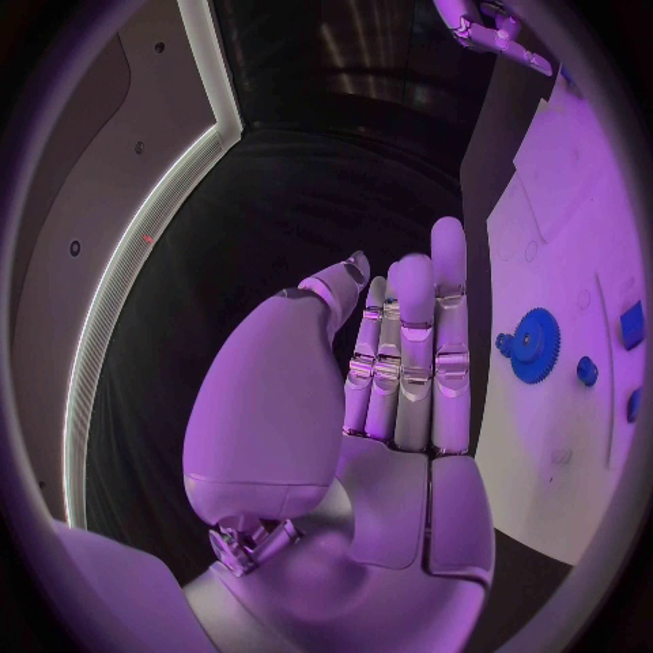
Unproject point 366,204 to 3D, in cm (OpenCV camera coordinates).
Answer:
(16.5, -44.0, 75.6)

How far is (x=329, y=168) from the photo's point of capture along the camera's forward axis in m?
0.859

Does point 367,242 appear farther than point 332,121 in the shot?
No

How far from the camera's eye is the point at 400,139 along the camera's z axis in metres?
0.884

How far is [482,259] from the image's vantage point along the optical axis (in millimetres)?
271

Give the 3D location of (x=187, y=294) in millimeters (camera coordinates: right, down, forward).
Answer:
(-643, -121, 695)

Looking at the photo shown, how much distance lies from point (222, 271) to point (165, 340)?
0.365 metres

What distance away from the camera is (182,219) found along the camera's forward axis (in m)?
0.871

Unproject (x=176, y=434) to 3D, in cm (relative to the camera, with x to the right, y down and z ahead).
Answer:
(-58.1, 32.4, 52.1)

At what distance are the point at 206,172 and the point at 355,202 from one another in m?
1.164

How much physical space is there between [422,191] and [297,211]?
629 mm

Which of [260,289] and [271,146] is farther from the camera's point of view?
[271,146]

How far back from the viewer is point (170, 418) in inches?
21.29

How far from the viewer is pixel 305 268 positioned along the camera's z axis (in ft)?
2.222

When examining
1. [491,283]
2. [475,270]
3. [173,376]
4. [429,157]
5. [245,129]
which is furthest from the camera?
[245,129]

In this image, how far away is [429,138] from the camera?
2.603ft

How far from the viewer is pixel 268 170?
906 millimetres

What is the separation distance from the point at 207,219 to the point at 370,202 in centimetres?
86.0

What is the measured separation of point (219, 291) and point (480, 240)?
850mm

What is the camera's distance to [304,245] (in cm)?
70.9

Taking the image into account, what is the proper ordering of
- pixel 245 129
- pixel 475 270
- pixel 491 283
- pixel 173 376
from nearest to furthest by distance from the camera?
pixel 491 283
pixel 475 270
pixel 173 376
pixel 245 129

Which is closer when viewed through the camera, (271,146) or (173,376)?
(173,376)

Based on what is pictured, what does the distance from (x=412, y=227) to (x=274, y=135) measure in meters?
1.162
